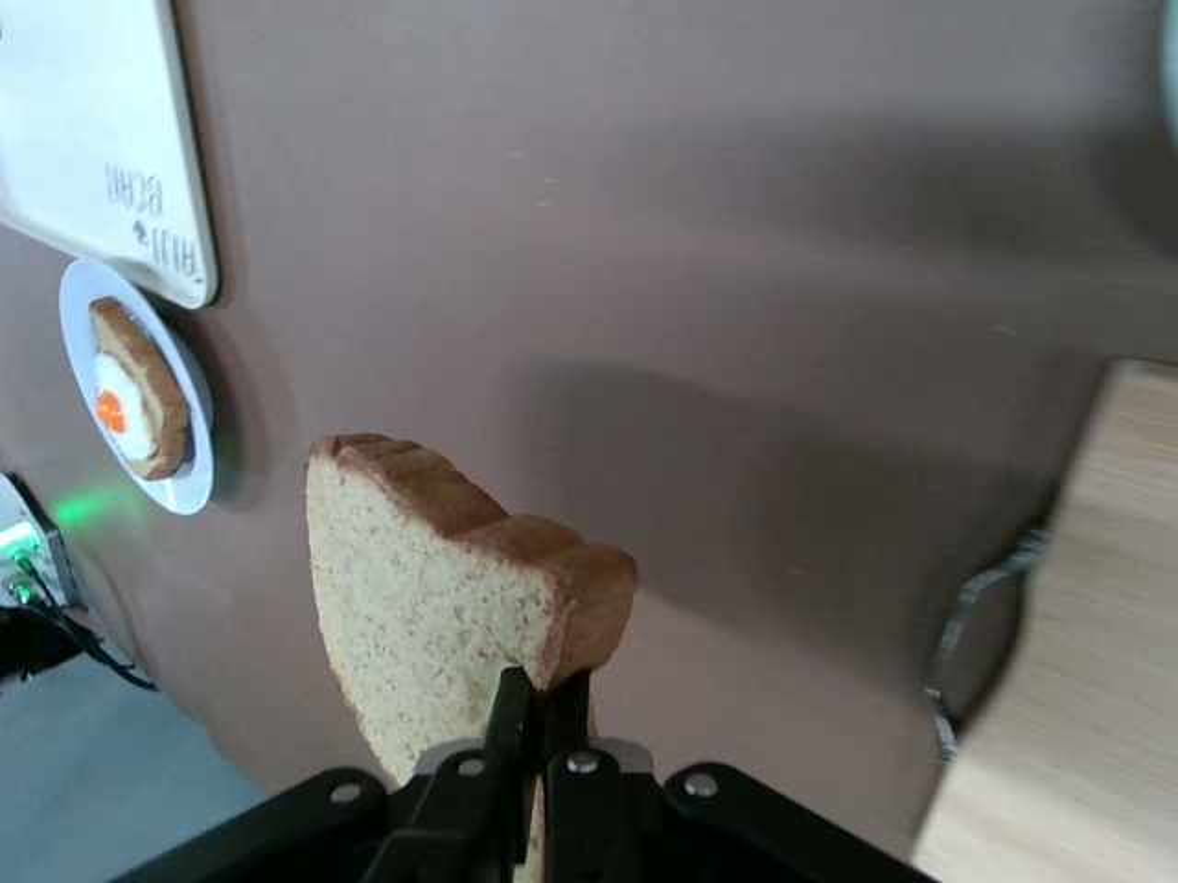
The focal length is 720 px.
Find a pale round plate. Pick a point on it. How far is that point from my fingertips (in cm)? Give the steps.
Where the fingertips would meet: pixel (546, 703), depth ≈ 16.4 cm
Pale round plate: pixel (87, 280), depth ≈ 55.6 cm
Ahead = object depth - fingertip depth = 55.6 - 16.4 = 39.2 cm
Right of the fingertips ≈ -38.8 cm
Down from the fingertips ≈ -18.9 cm
Straight-line distance = √(ahead² + right² + down²) = √(39.2² + (-38.8)² + (-18.9)²) = 58.3 cm
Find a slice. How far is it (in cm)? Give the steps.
Pixel: (144, 414)
Edges: (90, 305), (174, 473)
Size in the image = √((174 - 90)² + (473 - 305)²) = 188 px
Actual size ≈ 14.2 cm
Depth = focal length × actual size / size in the image = 720 × 14.2 / 188 = 54.4 cm
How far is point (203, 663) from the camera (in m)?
0.86
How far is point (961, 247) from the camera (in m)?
0.23
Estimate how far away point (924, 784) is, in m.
0.31
